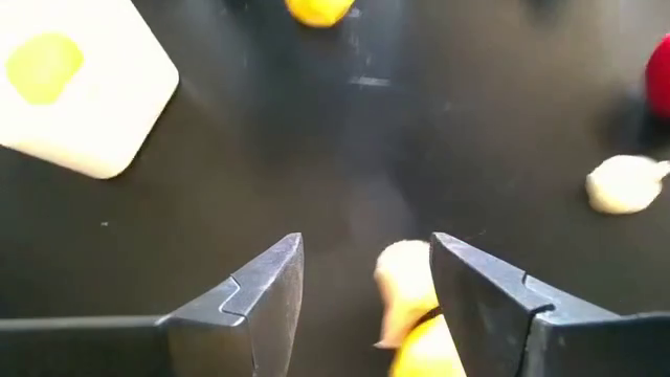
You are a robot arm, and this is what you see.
Q: What distance separates the whitish garlic bulb seen at [403, 274] from the camera?
1. 0.197 metres
2. 0.140 metres
3. 0.276 metres
4. 0.100 metres
A: 1. 0.197 metres
Q: Depth reading at the lemon seen at [425, 351]?
1. 0.178 metres
2. 0.383 metres
A: 1. 0.178 metres
Q: Relative to pixel [272, 251], how far back does pixel [35, 222] sit?
1. 0.321 metres
2. 0.203 metres
A: 2. 0.203 metres
Q: Quick check: how far is the whitish garlic bulb seen at [403, 274] from the lemon seen at [425, 351]?
1. 0.019 metres
2. 0.041 metres
3. 0.089 metres
A: 2. 0.041 metres
Q: From where this photo was taken, how far away is pixel [136, 170]?
1. 0.477 metres
2. 0.294 metres
A: 2. 0.294 metres
Q: Figure out whether pixel [81, 122] or pixel [216, 307] is nearer the camera.
1. pixel [81, 122]
2. pixel [216, 307]
A: 2. pixel [216, 307]
